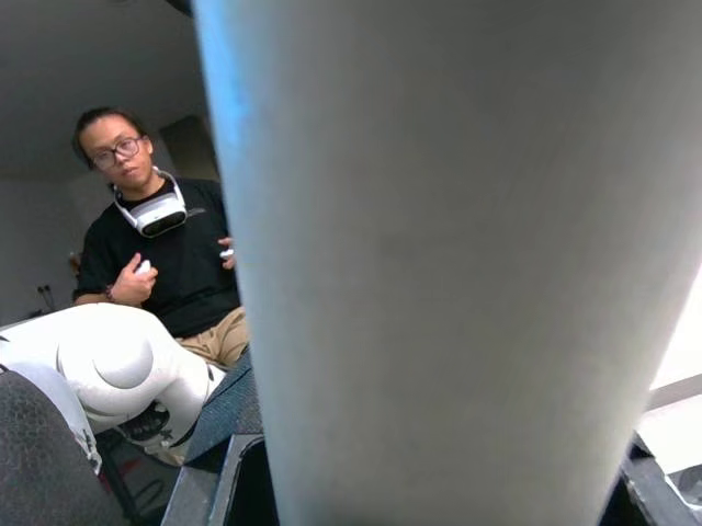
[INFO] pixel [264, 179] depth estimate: 5 centimeters
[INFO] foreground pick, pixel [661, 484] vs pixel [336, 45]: pixel [336, 45]
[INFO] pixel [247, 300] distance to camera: 6 centimeters
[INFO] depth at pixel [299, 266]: 5 centimeters
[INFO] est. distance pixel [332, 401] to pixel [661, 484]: 5 centimeters
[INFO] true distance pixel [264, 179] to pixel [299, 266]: 1 centimeter
